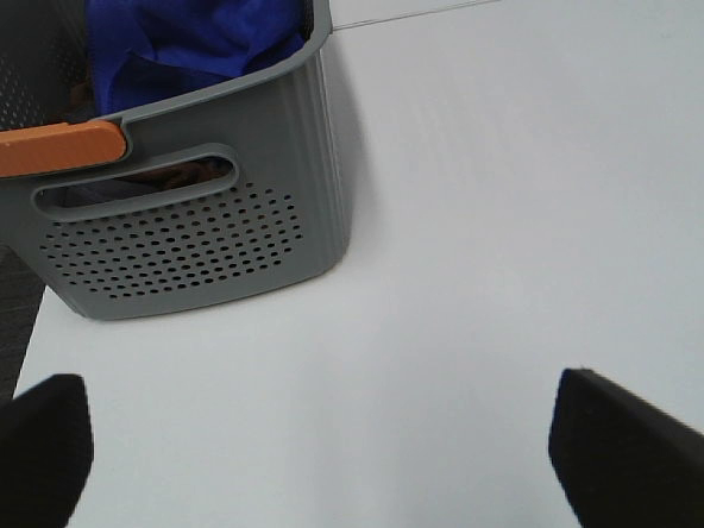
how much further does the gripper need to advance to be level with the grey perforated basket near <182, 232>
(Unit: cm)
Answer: 26.4
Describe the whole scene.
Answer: A plastic basket with rows of small holes stands on a plain, pale surface, partly cut off at the upper left. Crumpled fabric and some darker material are inside it. The dark tips of a gripper show at the lower left and lower right, and the rest of the surface is mostly empty.
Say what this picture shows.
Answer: It shows a basket holding fabric on a light surface, with two dark gripper tips at the bottom of the view.
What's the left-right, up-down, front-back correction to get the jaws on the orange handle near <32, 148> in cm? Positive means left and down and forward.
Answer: (14.7, -1.7, 20.9)
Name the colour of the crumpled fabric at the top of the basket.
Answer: The fabric is deep blue.
